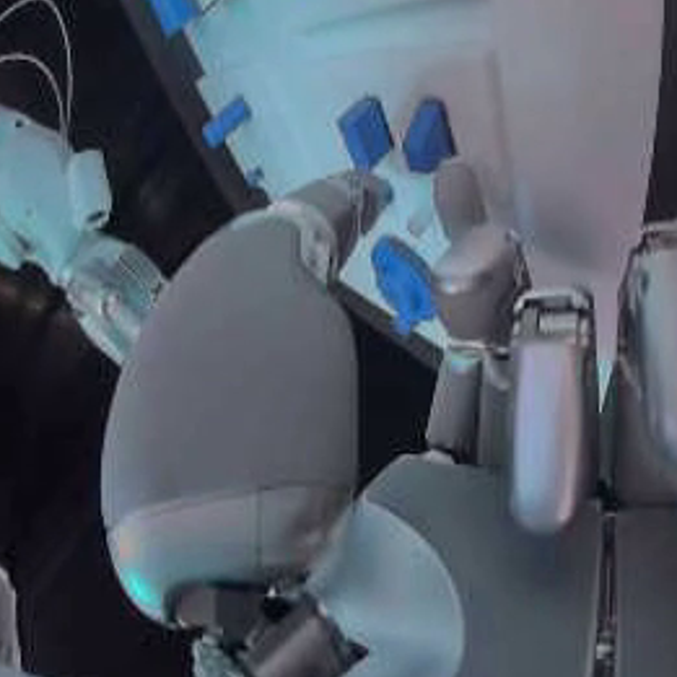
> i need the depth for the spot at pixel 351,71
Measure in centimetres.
14.1 centimeters
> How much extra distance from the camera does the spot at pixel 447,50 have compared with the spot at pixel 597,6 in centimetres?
4.2 centimeters
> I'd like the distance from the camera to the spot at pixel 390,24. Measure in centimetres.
11.0 centimeters
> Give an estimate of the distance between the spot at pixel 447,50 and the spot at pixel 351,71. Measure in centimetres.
5.8 centimeters
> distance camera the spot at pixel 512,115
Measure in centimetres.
9.8 centimeters
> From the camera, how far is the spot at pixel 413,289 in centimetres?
22.3 centimeters
